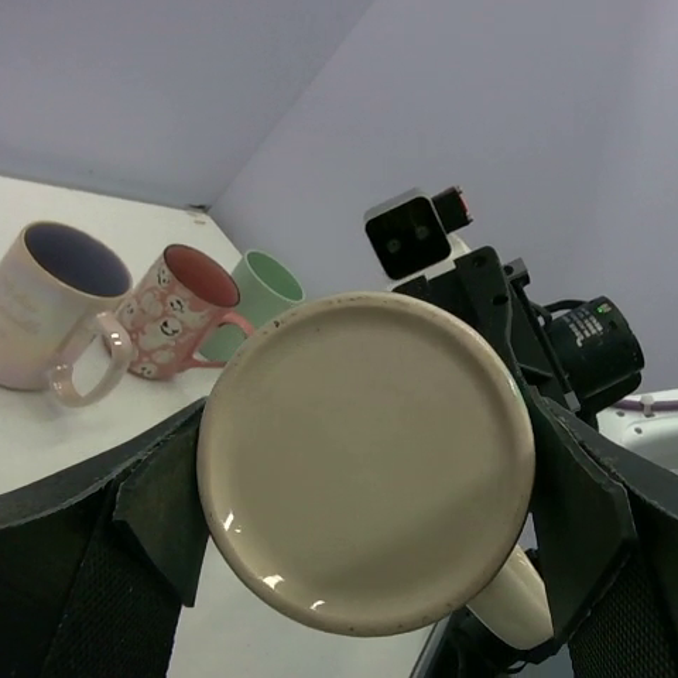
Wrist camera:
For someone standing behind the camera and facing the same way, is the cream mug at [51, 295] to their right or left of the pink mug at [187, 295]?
left
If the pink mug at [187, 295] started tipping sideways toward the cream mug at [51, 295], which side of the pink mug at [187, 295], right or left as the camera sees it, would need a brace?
left
